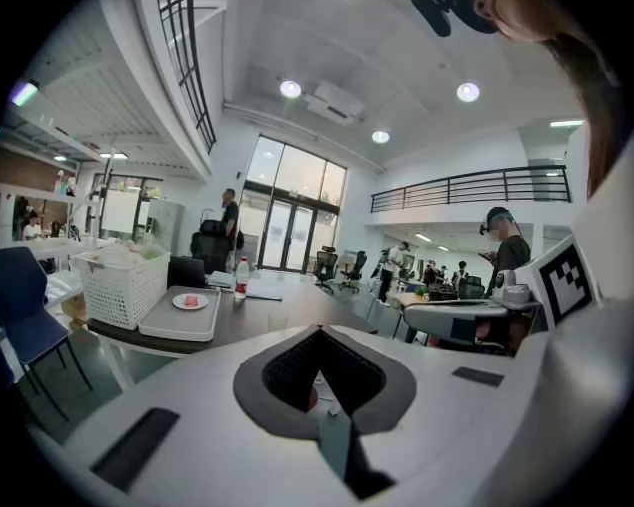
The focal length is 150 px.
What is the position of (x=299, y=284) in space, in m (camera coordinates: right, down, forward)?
(-0.147, 0.262, 1.254)

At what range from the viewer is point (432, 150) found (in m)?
3.37

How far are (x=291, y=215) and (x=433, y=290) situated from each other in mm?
4349

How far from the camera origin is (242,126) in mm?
3441

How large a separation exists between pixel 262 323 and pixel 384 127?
18.849 feet

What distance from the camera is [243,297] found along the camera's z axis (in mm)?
765

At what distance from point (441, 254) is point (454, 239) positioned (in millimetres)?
713

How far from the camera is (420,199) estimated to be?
12.477ft

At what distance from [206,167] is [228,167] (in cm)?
70.3

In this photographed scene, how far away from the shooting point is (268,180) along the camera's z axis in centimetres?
426.9

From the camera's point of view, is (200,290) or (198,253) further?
(198,253)

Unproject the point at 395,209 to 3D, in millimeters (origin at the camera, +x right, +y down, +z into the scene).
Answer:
(2608, -1461, 4577)

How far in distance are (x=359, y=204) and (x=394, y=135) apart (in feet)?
8.78

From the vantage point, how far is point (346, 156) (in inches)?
191.97

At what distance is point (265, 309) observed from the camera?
2.321ft

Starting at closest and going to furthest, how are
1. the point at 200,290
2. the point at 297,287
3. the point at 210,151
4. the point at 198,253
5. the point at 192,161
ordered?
the point at 200,290 → the point at 297,287 → the point at 198,253 → the point at 192,161 → the point at 210,151

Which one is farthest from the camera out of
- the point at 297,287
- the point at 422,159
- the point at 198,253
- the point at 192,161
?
the point at 422,159

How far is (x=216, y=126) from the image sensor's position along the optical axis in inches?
118.64

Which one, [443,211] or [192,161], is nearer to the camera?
[192,161]

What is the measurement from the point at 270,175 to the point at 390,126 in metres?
4.05

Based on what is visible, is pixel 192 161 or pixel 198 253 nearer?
pixel 198 253

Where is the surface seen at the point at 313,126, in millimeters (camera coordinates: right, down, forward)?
(-119, -4060, 3969)

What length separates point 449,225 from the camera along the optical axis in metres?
3.16
